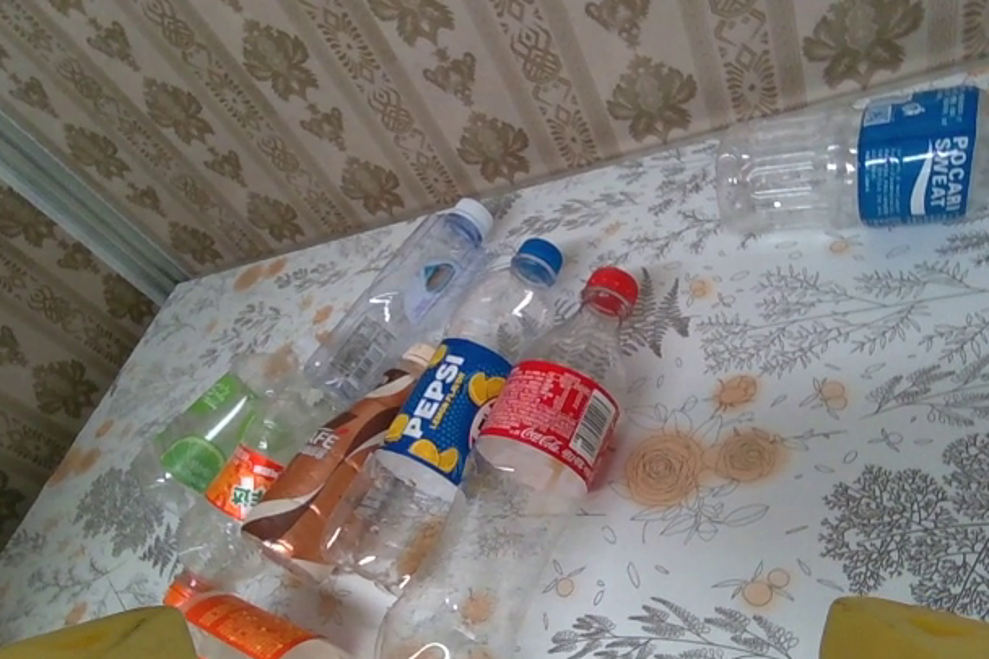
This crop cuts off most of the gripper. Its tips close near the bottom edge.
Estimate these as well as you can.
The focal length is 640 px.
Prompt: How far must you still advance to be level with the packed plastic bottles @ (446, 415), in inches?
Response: 9.2 in

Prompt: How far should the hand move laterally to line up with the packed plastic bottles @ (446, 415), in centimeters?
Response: 2.8 cm left

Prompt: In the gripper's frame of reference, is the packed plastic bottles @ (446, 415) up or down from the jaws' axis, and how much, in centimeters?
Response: 8.5 cm down

